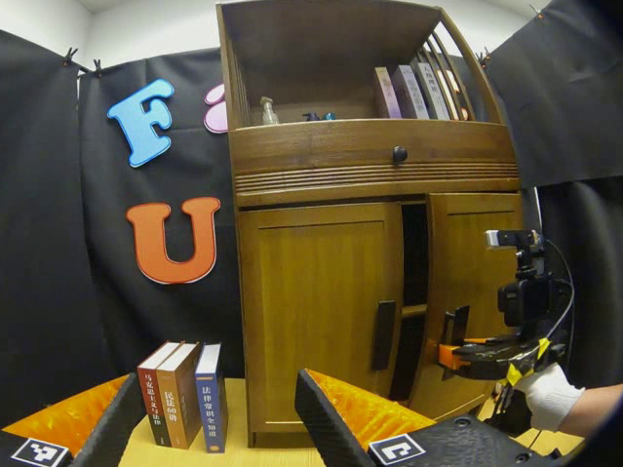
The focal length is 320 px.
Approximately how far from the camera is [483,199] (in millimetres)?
522

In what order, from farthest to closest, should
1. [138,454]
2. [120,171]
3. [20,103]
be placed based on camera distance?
[120,171] → [20,103] → [138,454]

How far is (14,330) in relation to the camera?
498mm

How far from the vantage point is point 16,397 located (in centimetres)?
43.4

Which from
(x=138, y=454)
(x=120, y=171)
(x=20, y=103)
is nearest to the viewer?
(x=138, y=454)

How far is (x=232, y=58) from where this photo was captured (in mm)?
548

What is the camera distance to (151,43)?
956mm

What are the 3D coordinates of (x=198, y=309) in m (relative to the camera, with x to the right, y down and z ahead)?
(-0.365, 0.290, 0.954)

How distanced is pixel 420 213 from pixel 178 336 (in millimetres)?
878

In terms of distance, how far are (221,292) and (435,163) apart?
769mm

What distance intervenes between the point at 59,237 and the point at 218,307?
1.902ft

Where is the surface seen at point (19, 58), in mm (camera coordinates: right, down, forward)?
(-844, -669, 498)

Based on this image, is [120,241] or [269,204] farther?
[120,241]

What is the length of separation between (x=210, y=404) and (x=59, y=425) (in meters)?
0.535

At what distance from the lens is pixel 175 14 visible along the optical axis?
97.9cm

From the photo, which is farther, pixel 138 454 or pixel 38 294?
pixel 38 294

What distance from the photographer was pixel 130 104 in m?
0.887

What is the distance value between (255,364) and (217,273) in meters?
0.511

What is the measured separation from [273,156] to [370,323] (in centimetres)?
36.1

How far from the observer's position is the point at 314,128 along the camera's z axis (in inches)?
19.88

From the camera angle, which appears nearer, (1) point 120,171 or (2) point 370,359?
(2) point 370,359

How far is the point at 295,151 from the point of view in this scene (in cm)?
50.2

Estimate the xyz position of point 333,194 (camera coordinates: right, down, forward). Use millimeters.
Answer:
(38, -71, 506)
